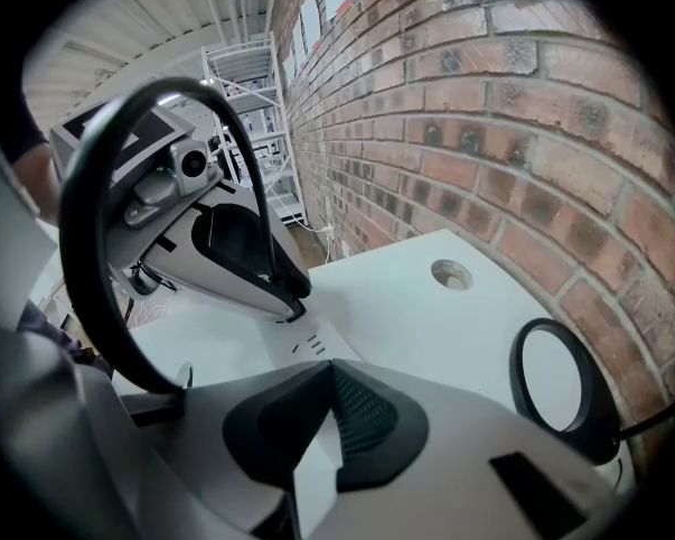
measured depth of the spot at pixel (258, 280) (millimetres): 97
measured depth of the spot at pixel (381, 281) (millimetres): 202
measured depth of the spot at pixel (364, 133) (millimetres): 399
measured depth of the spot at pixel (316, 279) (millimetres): 212
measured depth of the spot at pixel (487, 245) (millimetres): 212
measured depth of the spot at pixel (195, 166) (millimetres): 77
